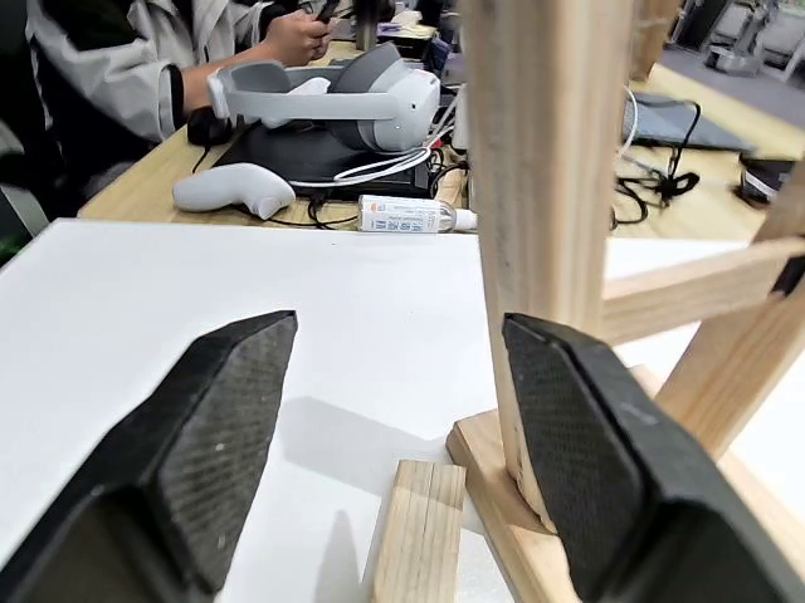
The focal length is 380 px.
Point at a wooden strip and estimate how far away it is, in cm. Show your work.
Pixel: (418, 562)
Edge pixels: (385, 531), (458, 537)
Apparent size = sqrt((458 - 385)^2 + (537 - 531)^2) = 73 px
Actual size: about 3.3 cm
Distance from the camera = focal length * actual size / apparent size = 380 * 3.3 / 73 = 17.2 cm
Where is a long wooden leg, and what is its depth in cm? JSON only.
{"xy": [549, 59], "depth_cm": 7.4}
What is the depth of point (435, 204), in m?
0.392
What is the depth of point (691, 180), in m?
0.483
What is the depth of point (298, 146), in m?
0.505
